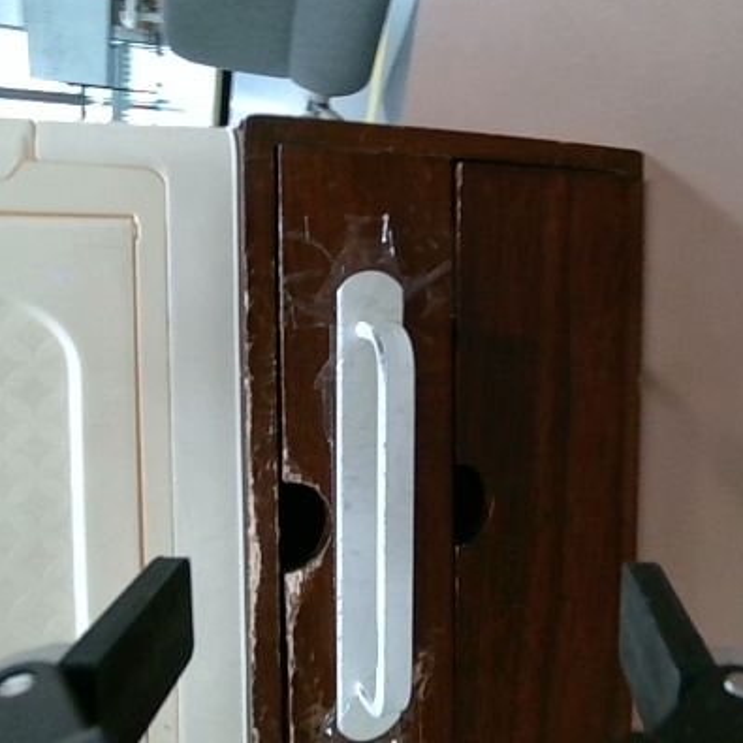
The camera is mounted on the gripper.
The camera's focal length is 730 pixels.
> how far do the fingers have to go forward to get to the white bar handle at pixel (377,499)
144 mm
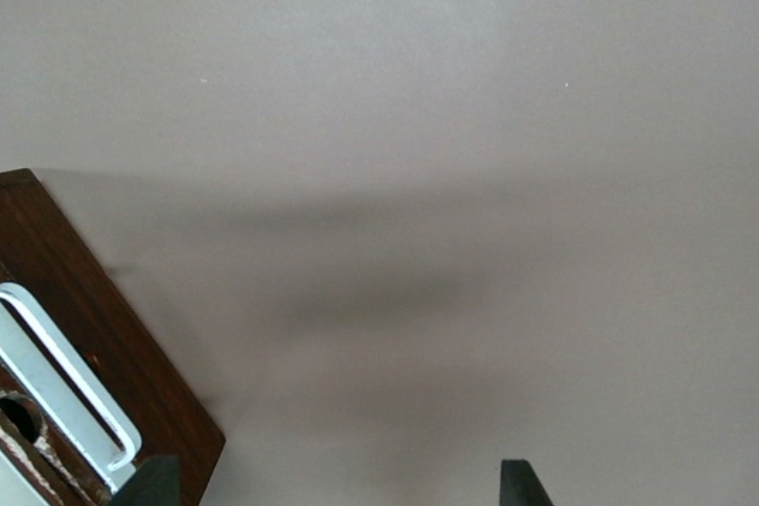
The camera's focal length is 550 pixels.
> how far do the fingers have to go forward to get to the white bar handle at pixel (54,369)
253 mm
